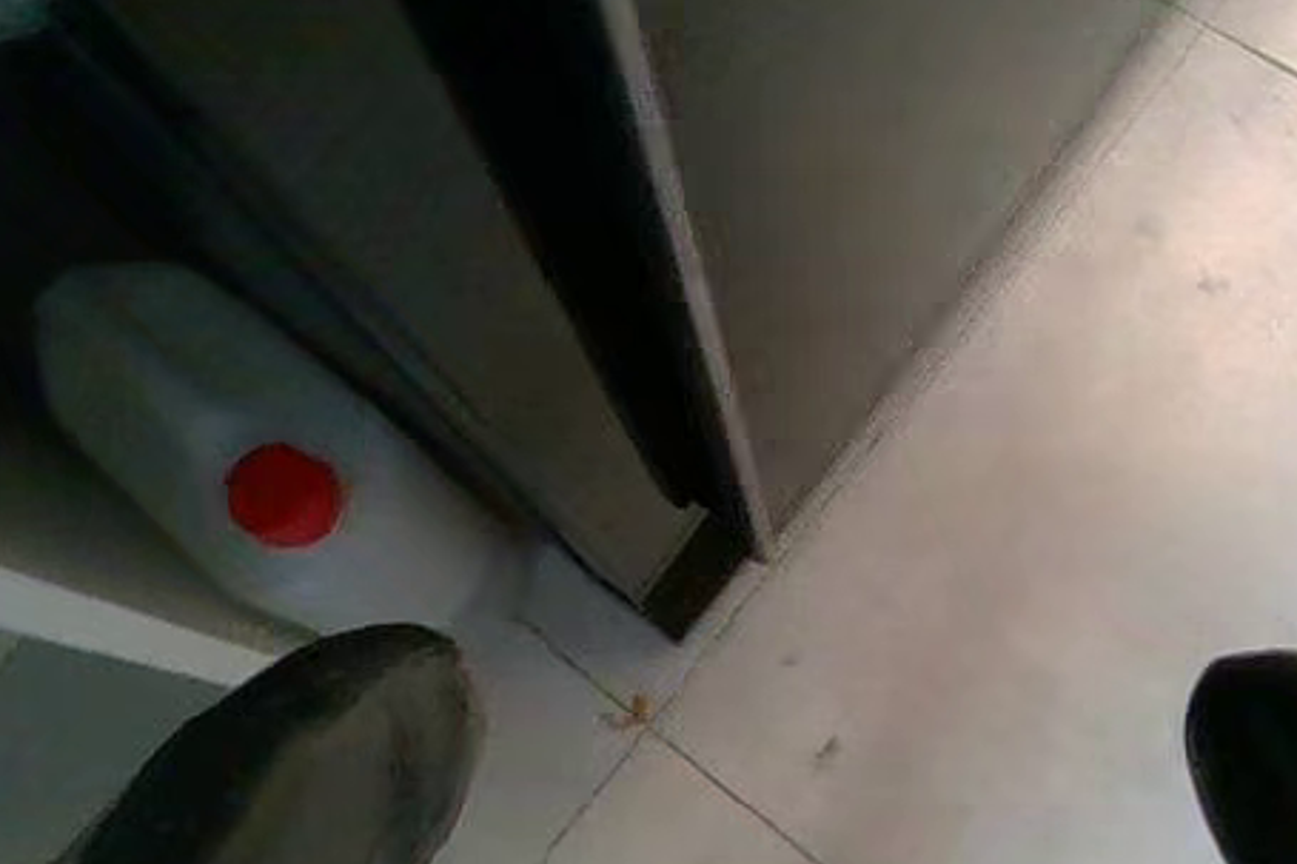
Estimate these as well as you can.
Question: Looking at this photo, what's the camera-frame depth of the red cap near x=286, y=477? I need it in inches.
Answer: 19.1

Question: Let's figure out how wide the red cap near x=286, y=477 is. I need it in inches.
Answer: 1.9

